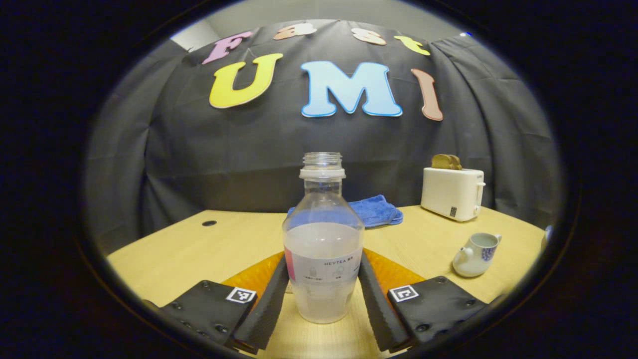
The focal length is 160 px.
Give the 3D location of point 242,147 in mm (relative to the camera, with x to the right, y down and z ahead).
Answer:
(-275, -144, 507)

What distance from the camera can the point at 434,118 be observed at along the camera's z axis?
0.503 meters

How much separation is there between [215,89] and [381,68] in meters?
0.713

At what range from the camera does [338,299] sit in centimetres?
9.8

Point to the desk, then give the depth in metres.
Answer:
[200,250], 0.277 metres

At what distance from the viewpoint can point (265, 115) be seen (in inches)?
19.32

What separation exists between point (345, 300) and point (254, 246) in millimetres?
299

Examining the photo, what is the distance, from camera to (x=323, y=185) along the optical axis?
0.104 metres

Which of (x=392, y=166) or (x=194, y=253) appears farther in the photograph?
(x=392, y=166)

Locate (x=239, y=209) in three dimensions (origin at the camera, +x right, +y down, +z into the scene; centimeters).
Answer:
(-32.0, 11.9, 56.7)

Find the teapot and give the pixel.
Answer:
[476,256]

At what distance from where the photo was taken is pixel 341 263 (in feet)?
0.298

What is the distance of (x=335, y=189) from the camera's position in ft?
0.349

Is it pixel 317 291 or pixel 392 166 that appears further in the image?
pixel 392 166

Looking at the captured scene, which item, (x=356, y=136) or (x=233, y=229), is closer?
(x=233, y=229)

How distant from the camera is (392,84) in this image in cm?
47.5

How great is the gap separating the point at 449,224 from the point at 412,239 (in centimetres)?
16.5

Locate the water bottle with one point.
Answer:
[323,240]

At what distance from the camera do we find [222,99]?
0.471 meters

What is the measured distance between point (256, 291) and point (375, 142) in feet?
1.800
